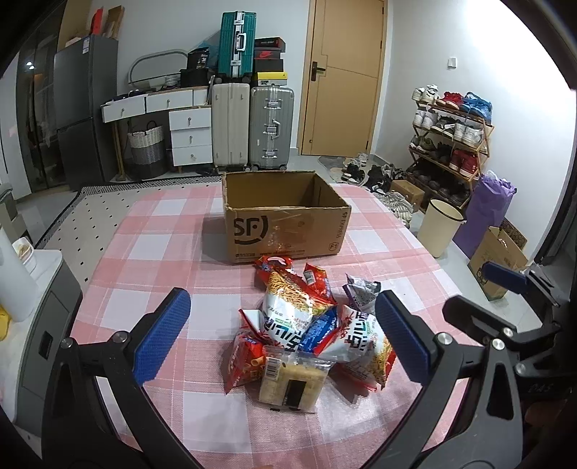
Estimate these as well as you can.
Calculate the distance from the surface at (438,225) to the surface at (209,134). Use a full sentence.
From the surface at (438,225) to the surface at (209,134) it is 2.26 m.
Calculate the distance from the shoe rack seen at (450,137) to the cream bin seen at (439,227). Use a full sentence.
From the shoe rack seen at (450,137) to the cream bin seen at (439,227) it is 1.02 m.
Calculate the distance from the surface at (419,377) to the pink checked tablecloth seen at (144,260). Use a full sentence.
From the surface at (419,377) to the pink checked tablecloth seen at (144,260) it is 0.54 m.
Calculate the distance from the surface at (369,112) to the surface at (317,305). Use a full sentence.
From the surface at (369,112) to the surface at (317,305) it is 3.51 m.
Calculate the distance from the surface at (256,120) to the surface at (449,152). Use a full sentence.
From the surface at (256,120) to the surface at (449,152) it is 2.12 m.
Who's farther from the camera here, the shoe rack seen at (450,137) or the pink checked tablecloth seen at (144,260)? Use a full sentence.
Checking the shoe rack seen at (450,137) against the pink checked tablecloth seen at (144,260), the farther from the camera turns out to be the shoe rack.
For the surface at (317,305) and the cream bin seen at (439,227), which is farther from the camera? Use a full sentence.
Seen from the camera, of the surface at (317,305) and the cream bin seen at (439,227) the further one is the cream bin seen at (439,227).
